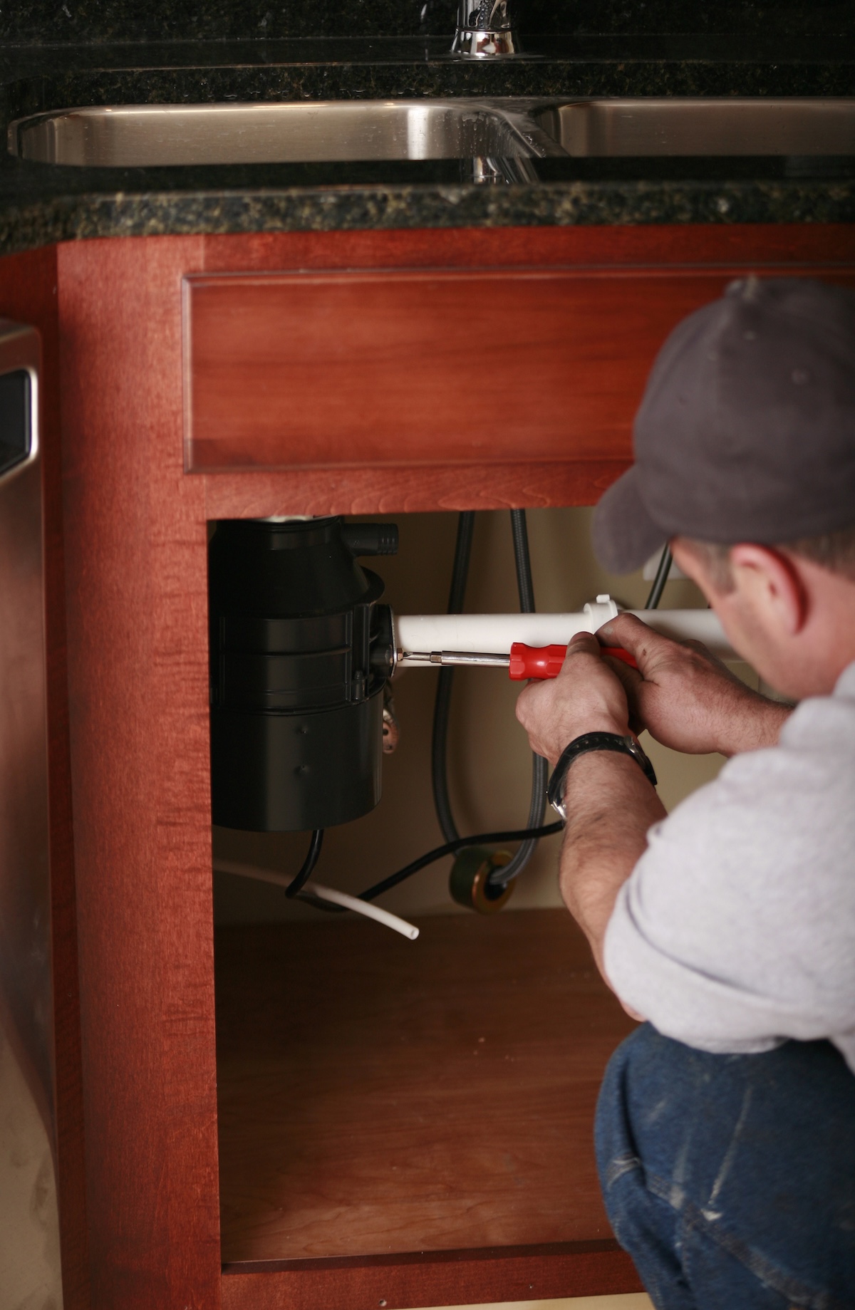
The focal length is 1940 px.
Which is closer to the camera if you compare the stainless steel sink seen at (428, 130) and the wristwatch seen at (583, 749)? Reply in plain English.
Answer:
Between the stainless steel sink seen at (428, 130) and the wristwatch seen at (583, 749), the one closer to the camera is the wristwatch.
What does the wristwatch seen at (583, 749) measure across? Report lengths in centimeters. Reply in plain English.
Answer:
The estimated width of the wristwatch seen at (583, 749) is 7cm.
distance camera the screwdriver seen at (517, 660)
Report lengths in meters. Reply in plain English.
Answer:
The screwdriver seen at (517, 660) is at a depth of 1.51m.
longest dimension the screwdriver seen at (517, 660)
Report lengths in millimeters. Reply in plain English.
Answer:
At its longest, the screwdriver seen at (517, 660) measures roughly 176mm.
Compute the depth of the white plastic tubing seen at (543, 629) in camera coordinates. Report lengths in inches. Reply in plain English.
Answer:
The estimated depth of the white plastic tubing seen at (543, 629) from the camera is 61in.
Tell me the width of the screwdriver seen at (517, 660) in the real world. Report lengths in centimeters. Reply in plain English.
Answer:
The screwdriver seen at (517, 660) is approximately 3cm in width.
